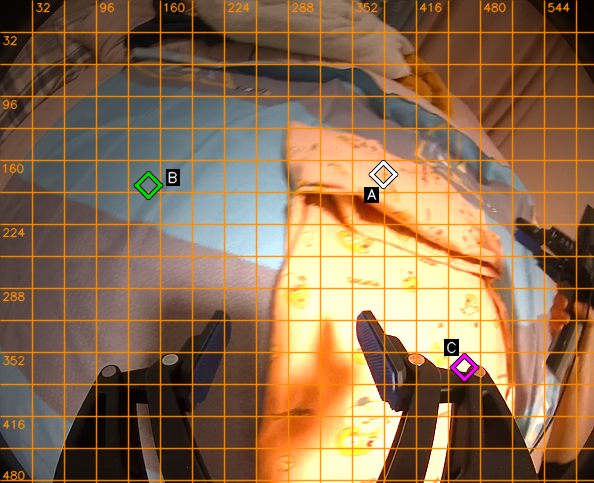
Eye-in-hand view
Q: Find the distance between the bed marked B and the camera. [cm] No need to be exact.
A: Depth: 16cm.
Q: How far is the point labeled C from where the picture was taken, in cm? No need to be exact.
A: 16cm or so.
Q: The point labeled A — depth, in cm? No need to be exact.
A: Maybe 26cm.
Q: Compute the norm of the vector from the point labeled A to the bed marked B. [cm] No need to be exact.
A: Around 26cm.
